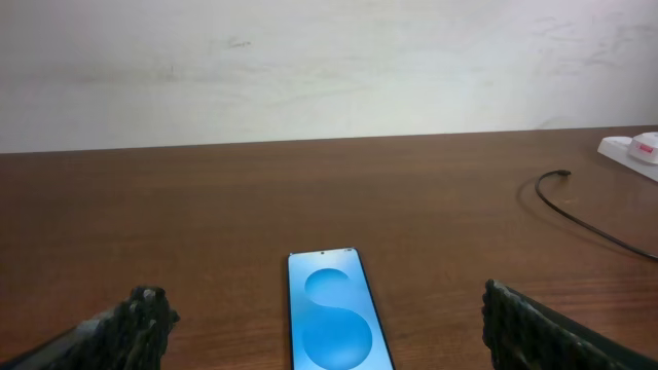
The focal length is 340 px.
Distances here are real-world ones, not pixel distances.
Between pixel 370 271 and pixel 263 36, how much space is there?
409 mm

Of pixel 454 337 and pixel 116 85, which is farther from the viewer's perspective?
pixel 116 85

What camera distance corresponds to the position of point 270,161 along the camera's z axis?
1.827 feet

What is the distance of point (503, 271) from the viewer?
34.2 centimetres

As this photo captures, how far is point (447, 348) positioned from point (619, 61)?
2.248 ft

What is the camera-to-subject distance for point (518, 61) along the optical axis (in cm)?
60.5

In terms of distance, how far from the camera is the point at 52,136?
22.63 inches

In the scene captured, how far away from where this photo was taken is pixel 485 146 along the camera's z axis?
2.004 feet

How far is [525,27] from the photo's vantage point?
57.6cm

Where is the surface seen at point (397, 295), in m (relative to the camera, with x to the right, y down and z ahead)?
(0.064, 0.104, 0.316)

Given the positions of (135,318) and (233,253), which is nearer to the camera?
(135,318)

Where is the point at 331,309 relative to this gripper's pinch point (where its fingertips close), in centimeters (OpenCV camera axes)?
(0.2, 7.5, 19.7)

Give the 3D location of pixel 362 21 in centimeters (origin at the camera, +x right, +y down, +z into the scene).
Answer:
(5.3, -26.9, 54.1)

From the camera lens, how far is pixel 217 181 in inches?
19.66

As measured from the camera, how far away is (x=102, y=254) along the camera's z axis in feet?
1.195

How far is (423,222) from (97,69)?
0.553 meters

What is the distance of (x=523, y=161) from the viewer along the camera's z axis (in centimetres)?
55.8

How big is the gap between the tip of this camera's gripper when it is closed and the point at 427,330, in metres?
0.225

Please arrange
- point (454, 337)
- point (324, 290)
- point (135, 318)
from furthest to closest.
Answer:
1. point (324, 290)
2. point (454, 337)
3. point (135, 318)

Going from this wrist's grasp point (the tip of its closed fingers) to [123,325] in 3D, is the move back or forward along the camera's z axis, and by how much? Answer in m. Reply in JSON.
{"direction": "back", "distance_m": 0.020}

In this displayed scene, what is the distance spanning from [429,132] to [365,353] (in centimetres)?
49.3

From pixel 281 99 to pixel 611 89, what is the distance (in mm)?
649

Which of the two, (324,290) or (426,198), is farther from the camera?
(426,198)

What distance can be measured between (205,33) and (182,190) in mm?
252

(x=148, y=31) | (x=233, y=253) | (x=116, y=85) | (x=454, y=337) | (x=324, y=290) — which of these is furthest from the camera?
(x=116, y=85)

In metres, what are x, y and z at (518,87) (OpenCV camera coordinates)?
(0.360, -0.187, 0.631)

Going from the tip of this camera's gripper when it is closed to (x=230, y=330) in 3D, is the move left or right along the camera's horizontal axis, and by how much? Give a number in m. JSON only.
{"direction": "left", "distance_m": 0.084}
